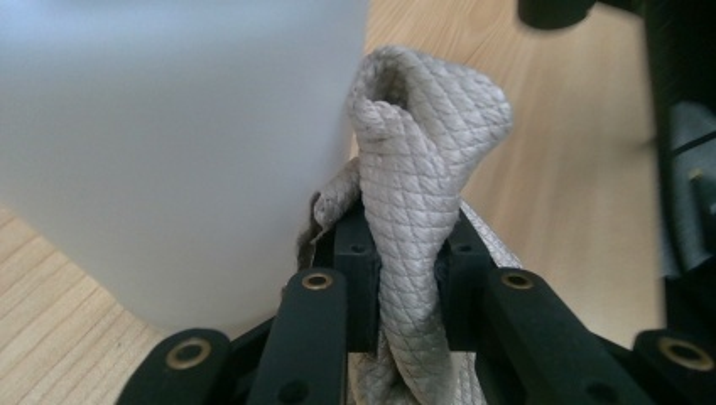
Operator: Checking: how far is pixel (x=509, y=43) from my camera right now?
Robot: 10.7 in
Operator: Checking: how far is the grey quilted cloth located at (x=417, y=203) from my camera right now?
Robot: 3.0 in
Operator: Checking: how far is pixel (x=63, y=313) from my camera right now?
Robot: 5.2 in
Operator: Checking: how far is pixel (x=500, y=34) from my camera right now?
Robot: 10.9 in
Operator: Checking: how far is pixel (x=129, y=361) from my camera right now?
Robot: 4.9 in
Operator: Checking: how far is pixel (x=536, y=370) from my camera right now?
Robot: 1.9 in
